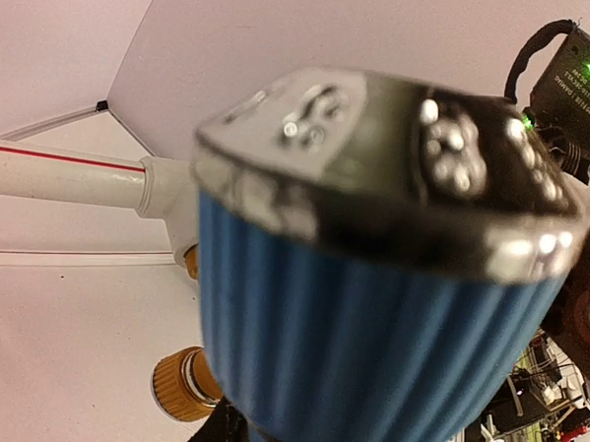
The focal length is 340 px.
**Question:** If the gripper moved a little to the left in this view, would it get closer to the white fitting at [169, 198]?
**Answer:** yes

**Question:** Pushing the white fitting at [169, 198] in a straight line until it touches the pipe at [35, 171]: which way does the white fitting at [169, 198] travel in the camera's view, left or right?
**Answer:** left

